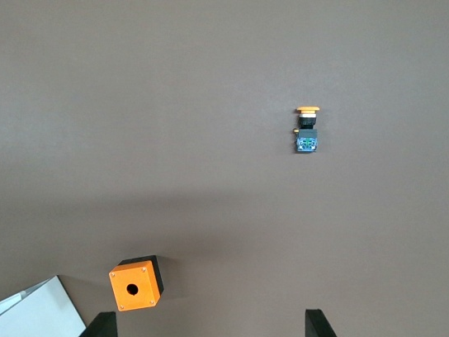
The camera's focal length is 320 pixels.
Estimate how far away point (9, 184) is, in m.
0.616
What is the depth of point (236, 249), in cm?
61.9
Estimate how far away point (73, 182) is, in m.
0.611
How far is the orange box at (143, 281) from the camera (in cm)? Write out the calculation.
Physical span ≈ 8.9 cm
Edges: (113, 289), (161, 277)
Apparent span = sqrt((161 - 113)^2 + (289 - 277)^2) = 49 px
Distance from the camera = focal length * physical span / apparent span = 320 * 8.9 / 49 = 58.1 cm
